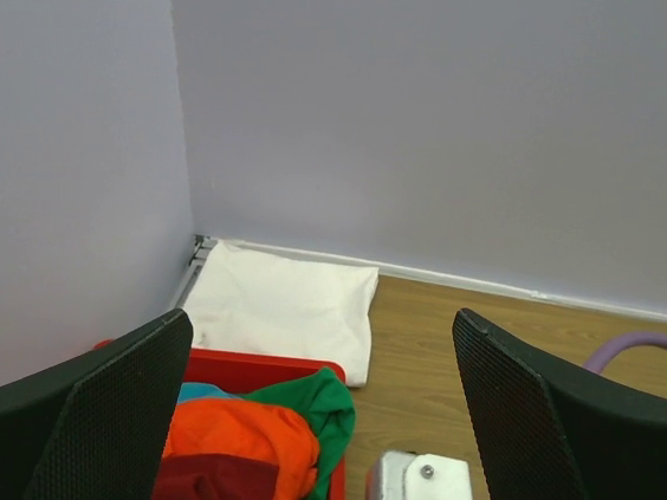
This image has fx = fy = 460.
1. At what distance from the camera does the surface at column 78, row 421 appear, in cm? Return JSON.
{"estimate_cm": 8.6}
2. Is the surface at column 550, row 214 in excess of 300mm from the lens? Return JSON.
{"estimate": true}
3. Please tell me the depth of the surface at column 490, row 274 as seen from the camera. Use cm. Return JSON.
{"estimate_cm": 81.5}
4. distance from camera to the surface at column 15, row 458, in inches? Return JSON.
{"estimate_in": 2.7}
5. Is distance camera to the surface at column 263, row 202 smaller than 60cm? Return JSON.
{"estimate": false}
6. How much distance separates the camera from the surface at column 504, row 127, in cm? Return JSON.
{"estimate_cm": 64.9}
